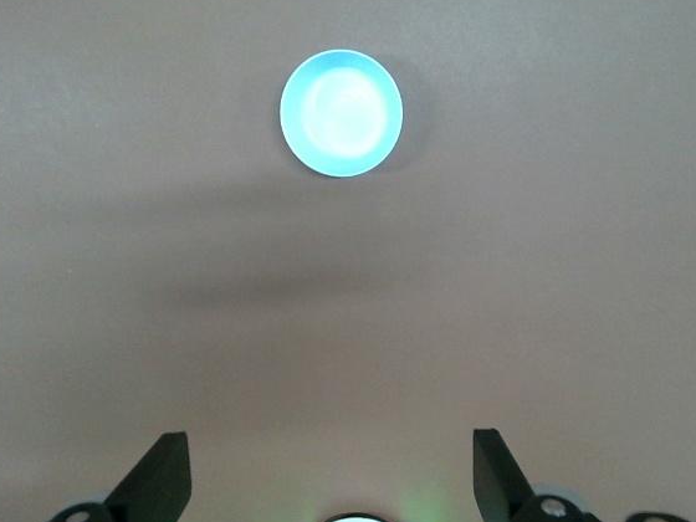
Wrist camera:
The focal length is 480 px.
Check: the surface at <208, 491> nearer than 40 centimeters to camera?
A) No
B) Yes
A
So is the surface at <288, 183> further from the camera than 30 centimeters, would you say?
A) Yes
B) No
A
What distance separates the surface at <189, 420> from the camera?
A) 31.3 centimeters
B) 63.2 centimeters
B
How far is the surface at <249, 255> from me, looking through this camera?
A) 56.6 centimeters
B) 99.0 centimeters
A
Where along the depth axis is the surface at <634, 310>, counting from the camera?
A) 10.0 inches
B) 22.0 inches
B
